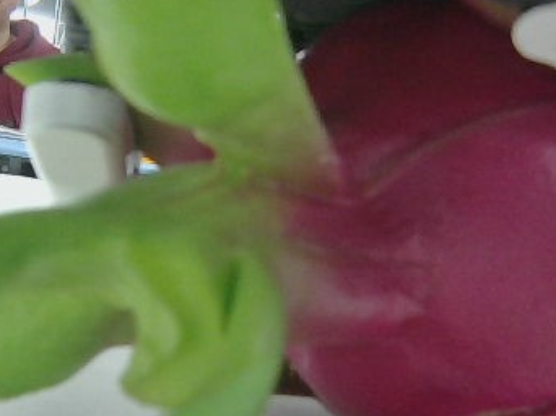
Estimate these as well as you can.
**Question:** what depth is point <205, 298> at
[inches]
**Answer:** 3.8in

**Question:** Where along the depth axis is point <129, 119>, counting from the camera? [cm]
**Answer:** 13.6cm

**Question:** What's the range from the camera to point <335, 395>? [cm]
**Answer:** 12.7cm

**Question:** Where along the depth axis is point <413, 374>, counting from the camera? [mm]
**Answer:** 116mm

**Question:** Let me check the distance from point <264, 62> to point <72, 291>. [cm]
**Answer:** 3.8cm

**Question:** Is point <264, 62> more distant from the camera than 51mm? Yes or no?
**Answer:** yes

